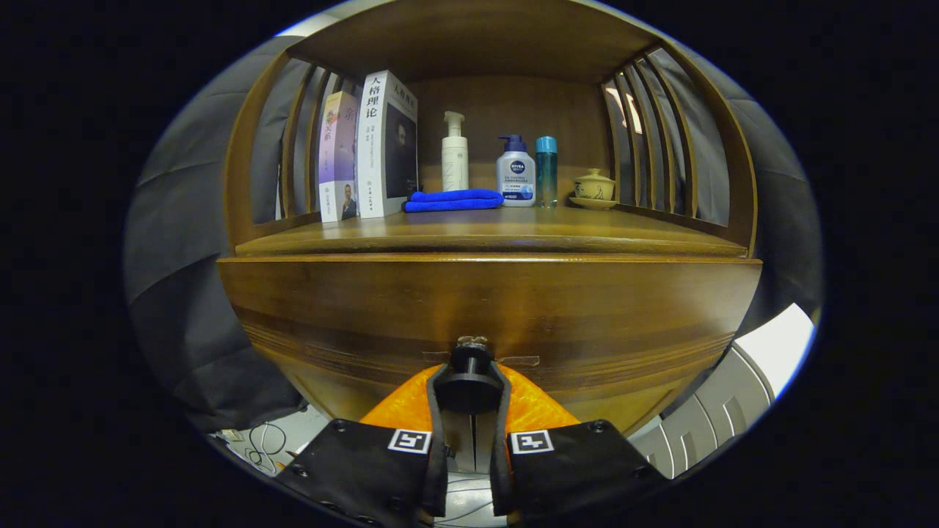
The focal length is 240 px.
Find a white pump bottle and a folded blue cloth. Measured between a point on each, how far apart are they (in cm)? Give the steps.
White pump bottle: at (455, 155), depth ≈ 33.1 cm
Folded blue cloth: at (453, 200), depth ≈ 30.5 cm
Offset across the image ≈ 10.0 cm
Depth offset = 33.1 - 30.5 = 2.6 cm
Straight-line distance = √(offset across the image² + depth offset²) = √(10.0² + 2.6²) = 10.3 cm
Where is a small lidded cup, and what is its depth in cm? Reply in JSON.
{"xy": [593, 187], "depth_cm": 33.3}
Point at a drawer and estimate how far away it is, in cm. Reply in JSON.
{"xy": [485, 307], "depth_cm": 13.3}
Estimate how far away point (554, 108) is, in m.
0.361
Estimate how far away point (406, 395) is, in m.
0.098
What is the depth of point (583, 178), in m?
0.340
